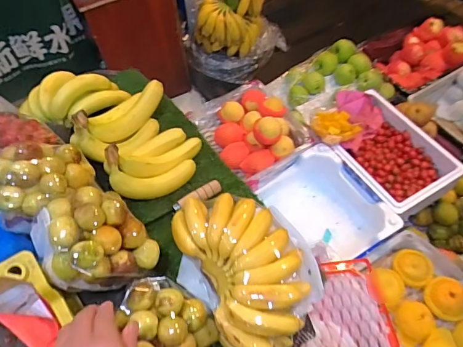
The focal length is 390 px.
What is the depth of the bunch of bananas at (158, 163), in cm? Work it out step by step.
Endpoints: (103, 167), (201, 141)
Actual size ≈ 18.5 cm
Apparent size = √((201 − 103)² + (167 − 141)²) = 101 px
Depth = focal length × actual size ÷ apparent size = 390 × 18.5 ÷ 101 = 71.4 cm
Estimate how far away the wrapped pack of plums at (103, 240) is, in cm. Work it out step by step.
Endpoints: (43, 271), (142, 224)
Actual size ≈ 14.6 cm
Apparent size = √((142 − 43)² + (271 − 224)²) = 110 px
Depth = focal length × actual size ÷ apparent size = 390 × 14.6 ÷ 110 = 51.8 cm
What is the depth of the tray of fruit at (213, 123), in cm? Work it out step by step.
Endpoints: (224, 94), (284, 169)
Actual size ≈ 32.0 cm
Apparent size = √((284 − 224)² + (169 − 94)²) = 96 px
Depth = focal length × actual size ÷ apparent size = 390 × 32.0 ÷ 96 = 130.0 cm
